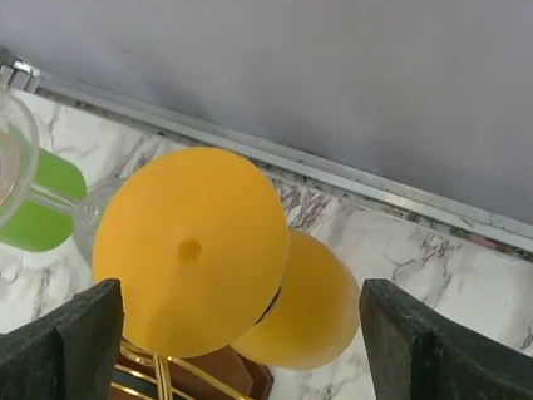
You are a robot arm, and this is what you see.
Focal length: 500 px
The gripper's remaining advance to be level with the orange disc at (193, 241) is 0.022 meters.
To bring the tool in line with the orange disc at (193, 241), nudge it left.
